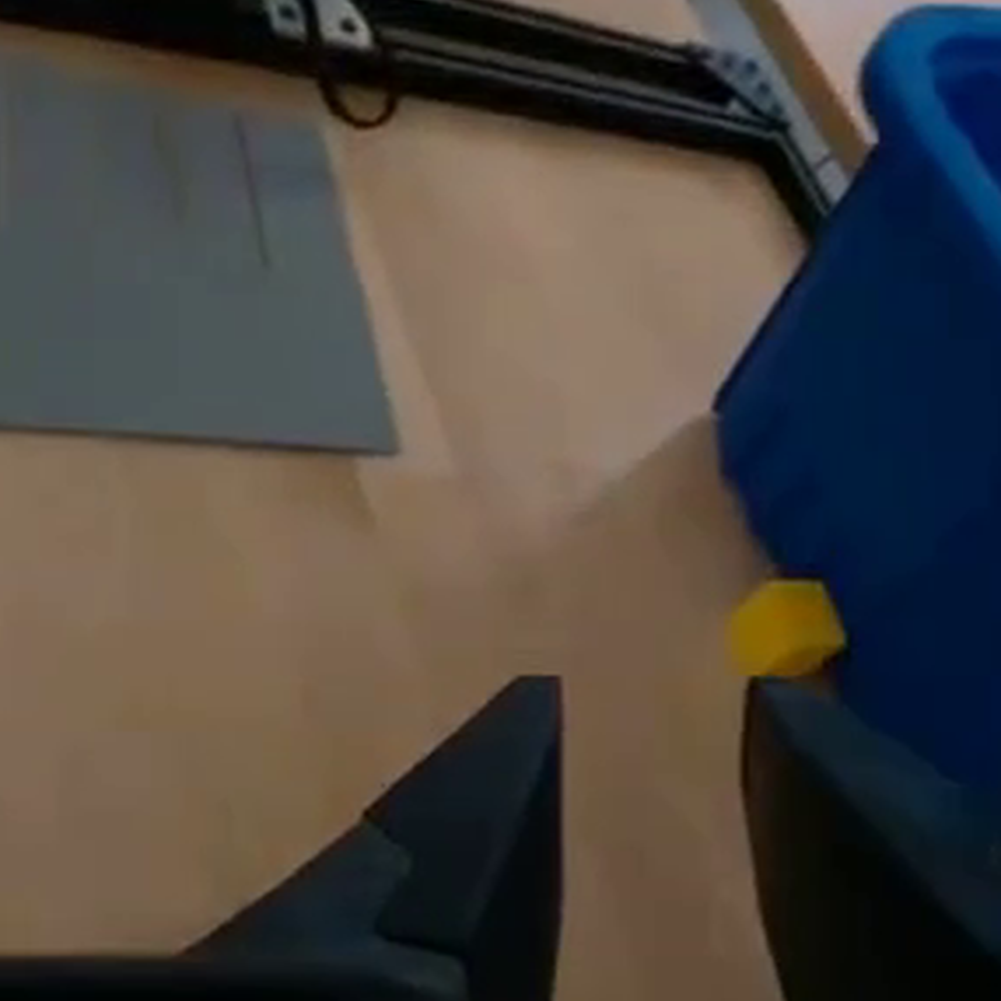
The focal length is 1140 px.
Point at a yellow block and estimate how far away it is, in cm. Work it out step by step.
Location: (789, 638)
Edges: (729, 630), (841, 630)
Span in pixels = 841 - 729 = 112 px
True span ≈ 4.5 cm
Distance from the camera = focal length × true span / span in pixels = 1140 × 4.5 / 112 = 45.8 cm
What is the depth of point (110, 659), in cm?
34.5
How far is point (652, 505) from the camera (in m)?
0.500
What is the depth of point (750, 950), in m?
0.397
